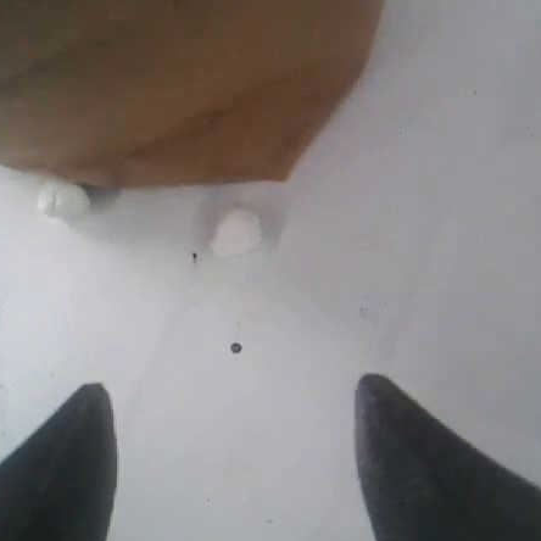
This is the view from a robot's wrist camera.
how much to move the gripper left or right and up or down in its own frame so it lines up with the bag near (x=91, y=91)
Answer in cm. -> left: 3.8 cm, then up: 6.0 cm
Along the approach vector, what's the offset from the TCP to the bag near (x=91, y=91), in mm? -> 80 mm
